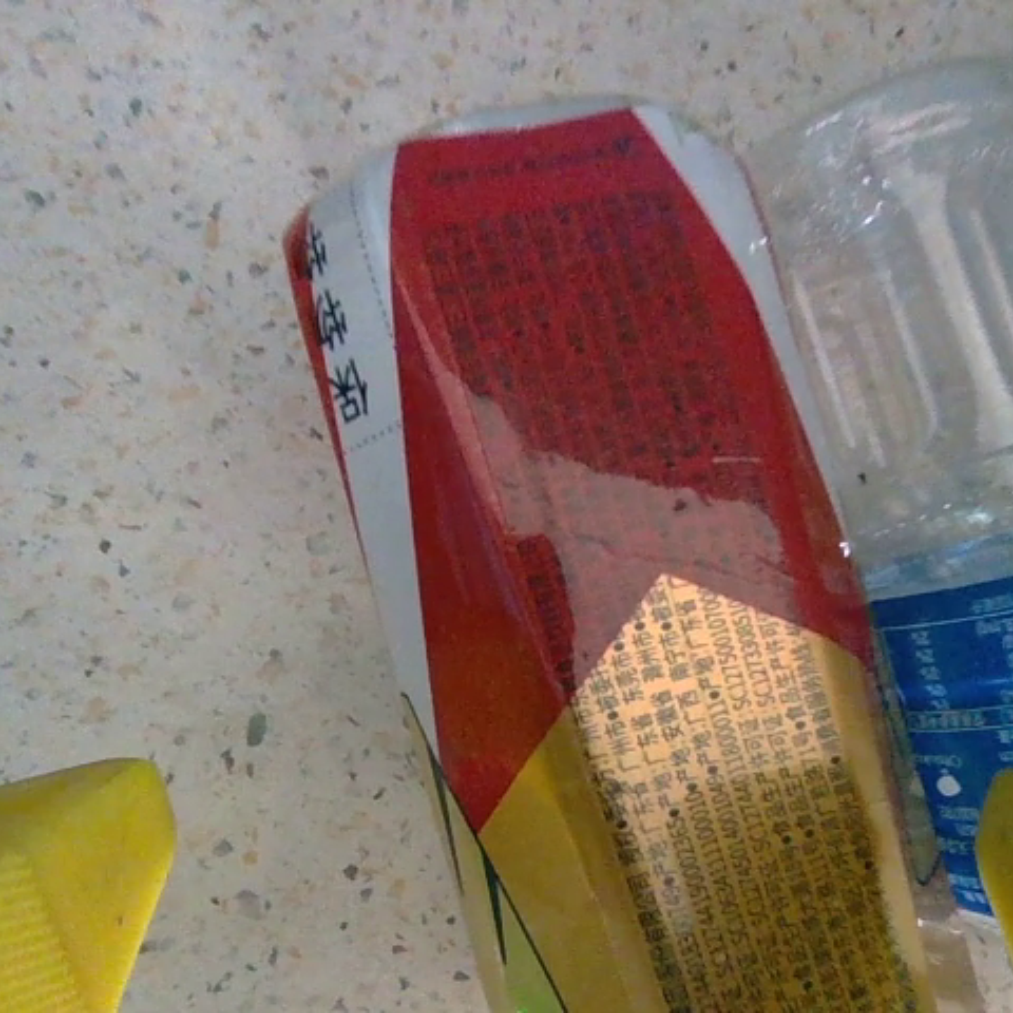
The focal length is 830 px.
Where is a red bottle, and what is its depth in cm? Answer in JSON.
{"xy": [583, 549], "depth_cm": 9.2}
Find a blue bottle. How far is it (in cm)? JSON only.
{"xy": [1005, 528], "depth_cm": 11.3}
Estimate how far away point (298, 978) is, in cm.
13.7
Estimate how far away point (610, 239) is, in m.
0.097
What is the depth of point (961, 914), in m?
0.115
